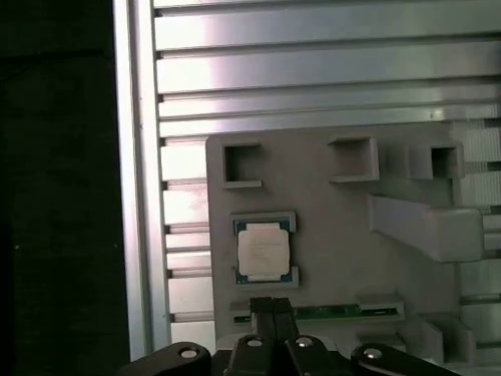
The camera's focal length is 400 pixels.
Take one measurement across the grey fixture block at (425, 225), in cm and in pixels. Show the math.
Physical size ≈ 2.9 cm
Opposite edges: (422, 252), (428, 204)
Size in pixels = √((428 − 422)² + (252 − 204)²) = 48 px
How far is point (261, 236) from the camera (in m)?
0.337
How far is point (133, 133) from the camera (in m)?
0.362
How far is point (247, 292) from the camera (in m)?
0.347
